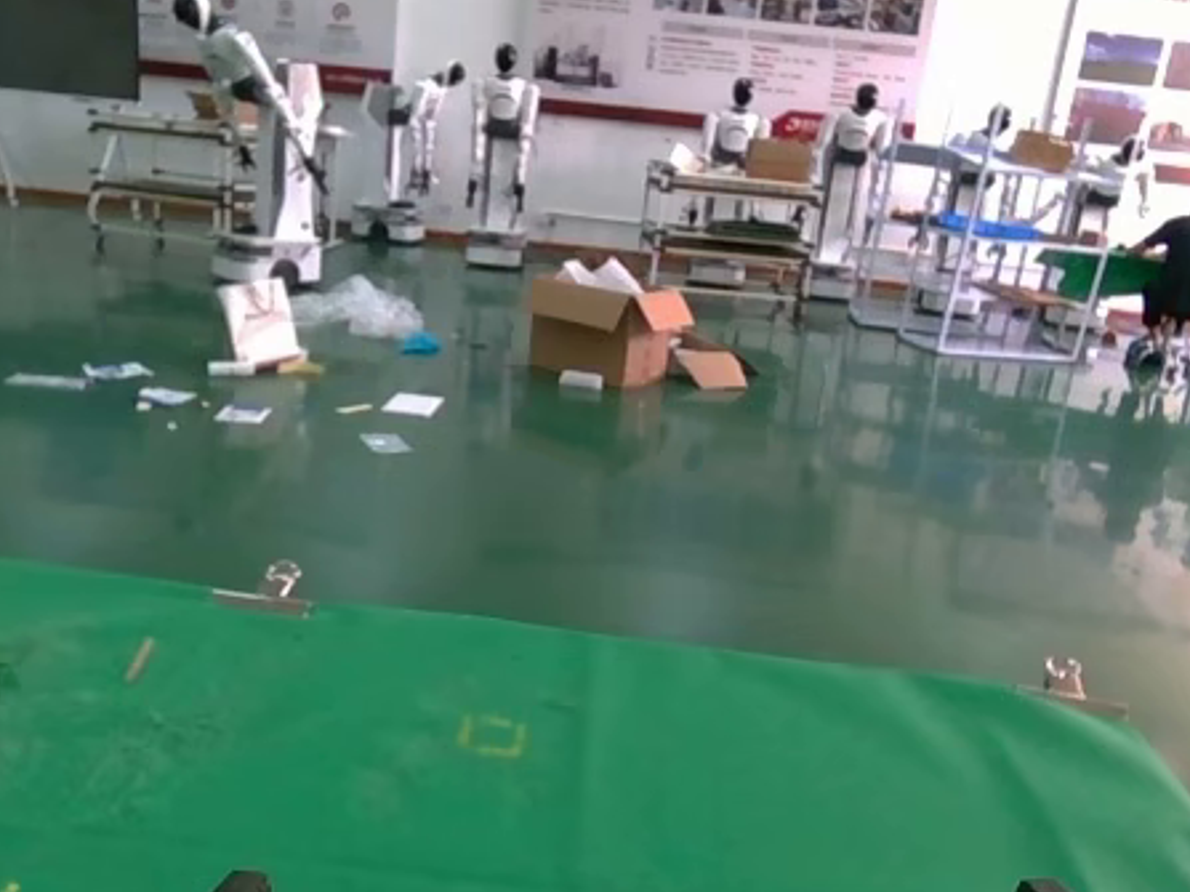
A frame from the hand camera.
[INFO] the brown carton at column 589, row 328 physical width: 36 cm
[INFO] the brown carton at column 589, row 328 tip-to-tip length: 57 cm
